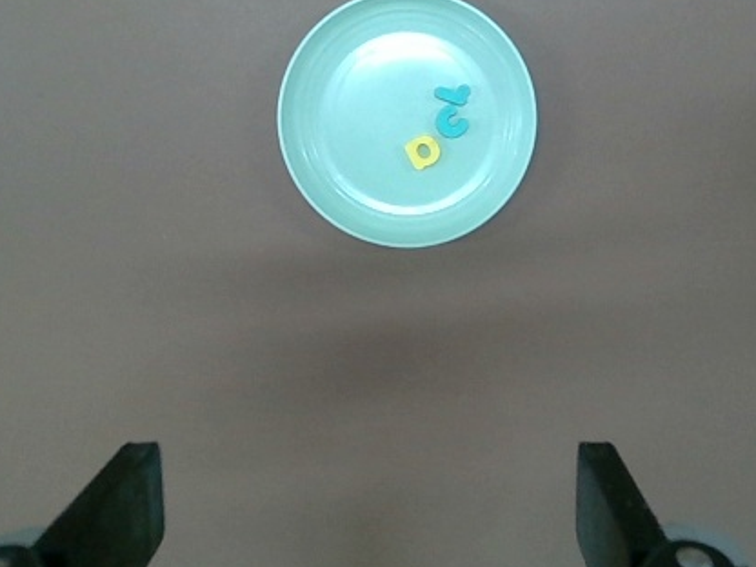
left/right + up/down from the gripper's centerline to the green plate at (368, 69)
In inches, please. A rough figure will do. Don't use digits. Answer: Left: one inch, then up: five inches.
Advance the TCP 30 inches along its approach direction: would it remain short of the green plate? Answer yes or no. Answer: No.
